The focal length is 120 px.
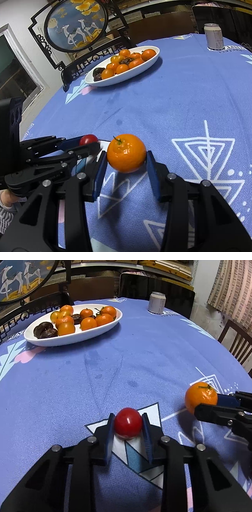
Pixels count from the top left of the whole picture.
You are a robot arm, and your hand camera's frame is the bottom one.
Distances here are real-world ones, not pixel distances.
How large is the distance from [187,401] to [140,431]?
2.35 inches

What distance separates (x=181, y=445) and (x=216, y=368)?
24.0 cm

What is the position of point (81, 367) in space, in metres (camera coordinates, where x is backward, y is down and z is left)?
(-0.174, -0.028, 0.068)

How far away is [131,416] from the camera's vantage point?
0.353 feet

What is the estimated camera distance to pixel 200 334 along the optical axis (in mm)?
314

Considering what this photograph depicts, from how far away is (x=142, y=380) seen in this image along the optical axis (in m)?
0.170

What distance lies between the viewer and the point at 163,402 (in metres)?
0.150

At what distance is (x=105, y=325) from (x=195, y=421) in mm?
213

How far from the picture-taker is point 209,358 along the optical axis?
0.237 meters

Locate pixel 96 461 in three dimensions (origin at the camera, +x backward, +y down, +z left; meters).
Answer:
(-0.064, 0.048, 0.019)

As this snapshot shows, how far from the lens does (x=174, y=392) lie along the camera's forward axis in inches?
6.39

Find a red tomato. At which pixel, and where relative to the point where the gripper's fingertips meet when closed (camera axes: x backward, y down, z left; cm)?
[128, 422], offset (2.6, -0.3, 0.1)

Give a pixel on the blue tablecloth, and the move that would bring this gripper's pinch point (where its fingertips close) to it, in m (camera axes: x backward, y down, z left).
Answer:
(91, 380), offset (-0.030, -0.043, 0.050)

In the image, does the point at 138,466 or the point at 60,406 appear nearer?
the point at 138,466

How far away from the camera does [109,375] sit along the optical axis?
0.555 feet

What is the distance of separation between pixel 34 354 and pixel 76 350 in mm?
98

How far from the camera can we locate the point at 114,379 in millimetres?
165

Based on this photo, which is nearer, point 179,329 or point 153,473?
point 153,473

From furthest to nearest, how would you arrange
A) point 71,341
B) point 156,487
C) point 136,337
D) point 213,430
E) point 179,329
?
1. point 179,329
2. point 136,337
3. point 71,341
4. point 213,430
5. point 156,487
